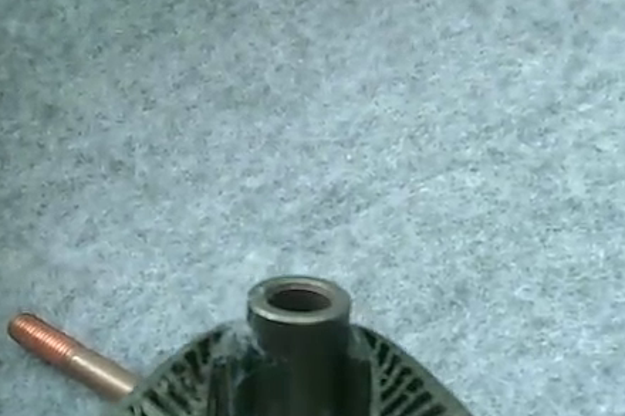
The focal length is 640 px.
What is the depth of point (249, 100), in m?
0.23
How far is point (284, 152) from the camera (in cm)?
22.1
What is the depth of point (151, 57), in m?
0.25
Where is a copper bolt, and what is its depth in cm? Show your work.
Pixel: (36, 335)
Edges: (61, 371), (79, 342)
Span in pixels = √((79 − 61)² + (371 − 342)²) = 34 px
Physical span ≈ 1.0 cm
Depth = focal length × physical span / span in pixels = 640 × 1.0 / 34 = 18.8 cm
